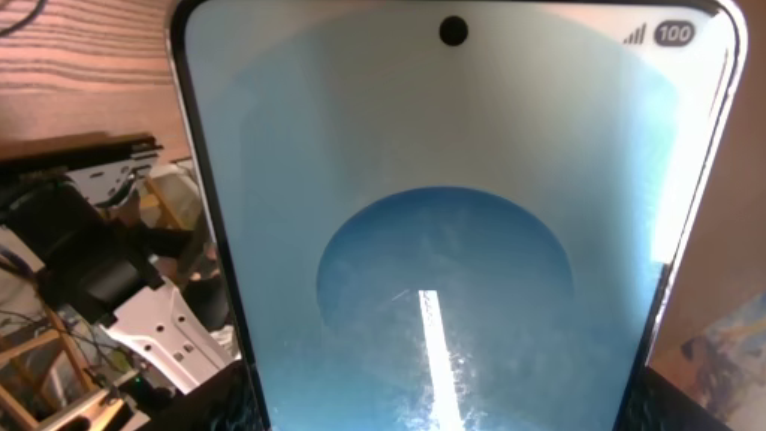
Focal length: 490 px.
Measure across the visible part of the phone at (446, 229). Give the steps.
Physical size ≈ 7.2 cm
Endpoints: (213, 229), (687, 229)
Size in the image = 687 - 213 = 474 px
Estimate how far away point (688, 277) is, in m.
0.816
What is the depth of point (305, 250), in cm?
7.6
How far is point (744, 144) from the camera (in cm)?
72.2
